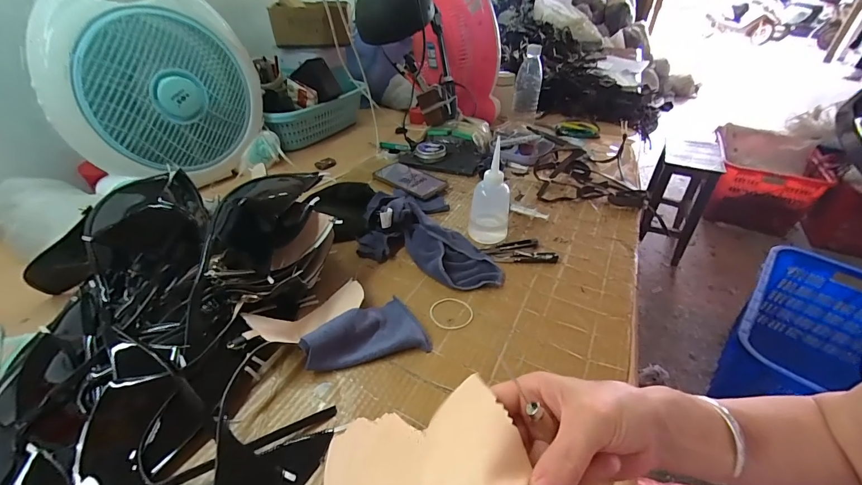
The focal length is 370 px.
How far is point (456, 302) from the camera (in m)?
0.493
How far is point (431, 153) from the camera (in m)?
0.825
